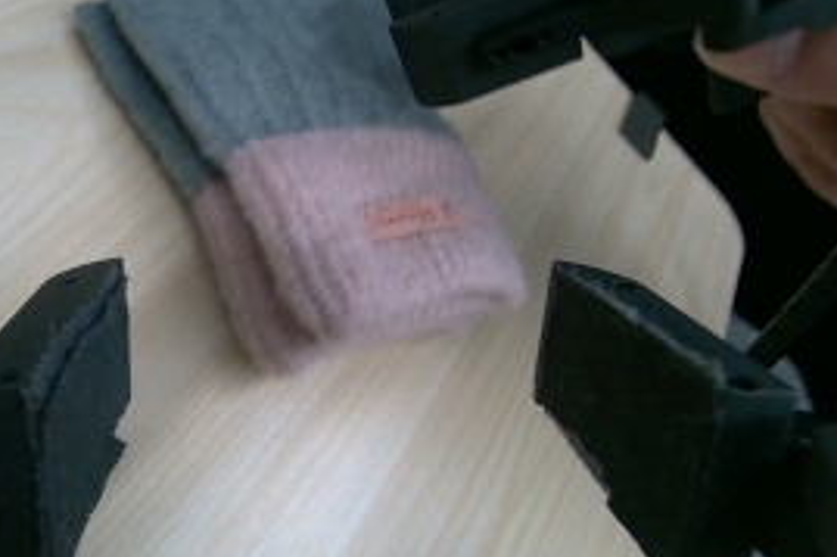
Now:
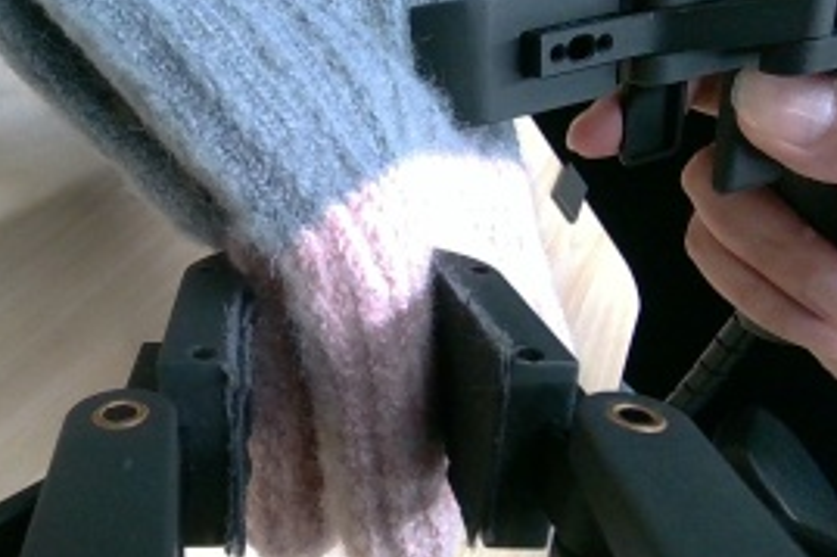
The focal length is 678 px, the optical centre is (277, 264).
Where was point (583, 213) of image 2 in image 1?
[660, 146]
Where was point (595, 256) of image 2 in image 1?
[679, 197]
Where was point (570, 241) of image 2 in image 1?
[648, 182]
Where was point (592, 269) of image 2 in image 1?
[679, 210]
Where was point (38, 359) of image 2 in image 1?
out of view
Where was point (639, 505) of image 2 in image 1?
on the gripper
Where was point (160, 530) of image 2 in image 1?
on the gripper
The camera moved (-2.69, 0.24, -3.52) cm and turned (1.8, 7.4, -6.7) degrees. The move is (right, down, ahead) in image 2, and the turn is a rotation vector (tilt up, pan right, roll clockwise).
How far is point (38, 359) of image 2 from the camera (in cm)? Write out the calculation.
Match in image 1: out of view, so can't triangulate
Depth: about 16.3 cm
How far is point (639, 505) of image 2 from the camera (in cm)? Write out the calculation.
Match in image 1: it moves with the camera, so can't triangulate
Depth: about 5.5 cm
